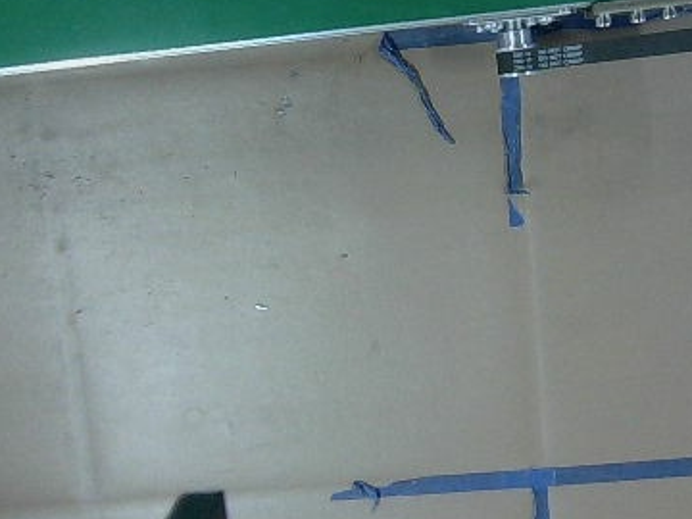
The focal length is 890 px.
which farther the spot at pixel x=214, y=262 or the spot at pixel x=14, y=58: The spot at pixel x=214, y=262.
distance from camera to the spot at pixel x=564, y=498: 19.2 inches.
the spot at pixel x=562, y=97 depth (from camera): 17.6 inches.
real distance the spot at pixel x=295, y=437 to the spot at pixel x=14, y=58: 9.5 inches.
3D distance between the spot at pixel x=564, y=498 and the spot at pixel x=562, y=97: 8.5 inches.
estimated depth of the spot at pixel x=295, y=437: 19.7 inches.
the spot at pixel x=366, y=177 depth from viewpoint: 18.5 inches.
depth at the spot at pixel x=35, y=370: 20.2 inches.
